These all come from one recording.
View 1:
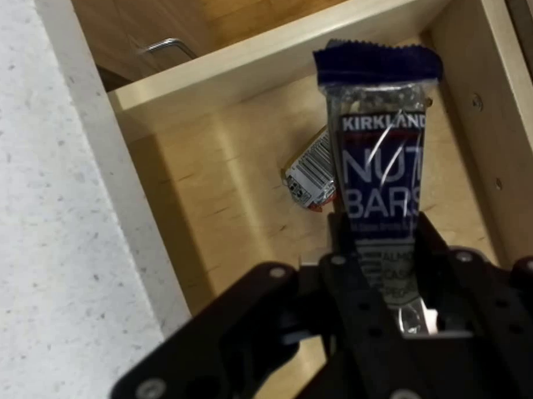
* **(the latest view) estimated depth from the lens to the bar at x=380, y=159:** 138 millimetres
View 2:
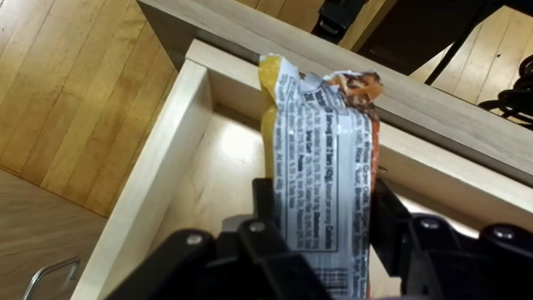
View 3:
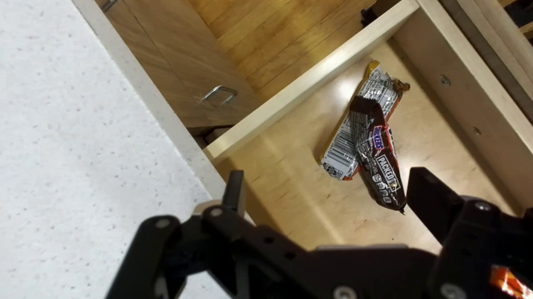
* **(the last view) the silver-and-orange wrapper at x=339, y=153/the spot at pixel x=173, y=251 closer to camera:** The spot at pixel x=173, y=251
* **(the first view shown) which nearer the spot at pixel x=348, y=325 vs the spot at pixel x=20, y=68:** The spot at pixel x=348, y=325
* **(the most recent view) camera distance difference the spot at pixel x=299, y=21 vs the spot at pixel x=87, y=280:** 784 millimetres
